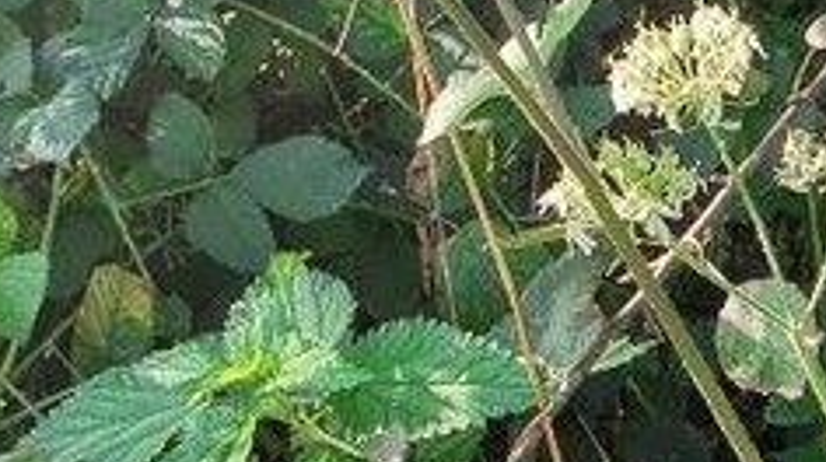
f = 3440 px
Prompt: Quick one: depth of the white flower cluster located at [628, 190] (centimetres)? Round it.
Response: 129 cm

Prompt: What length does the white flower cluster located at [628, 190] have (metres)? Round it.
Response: 0.06 m

